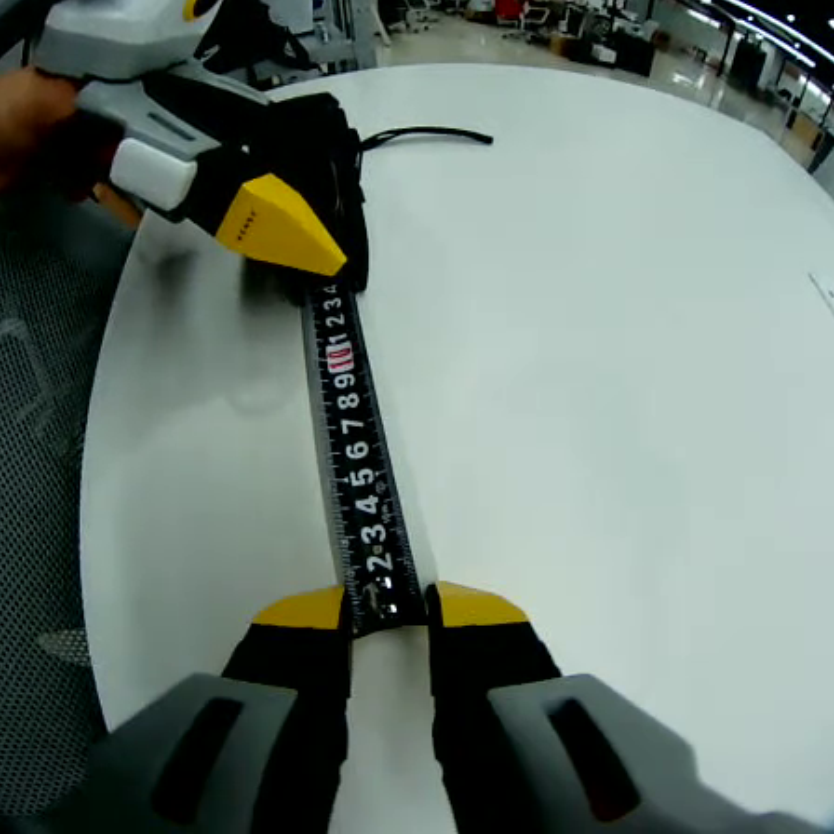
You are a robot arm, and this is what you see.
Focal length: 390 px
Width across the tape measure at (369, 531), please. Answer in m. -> 0.024 m or so.
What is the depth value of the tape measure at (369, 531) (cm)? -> Depth: 12.2 cm.
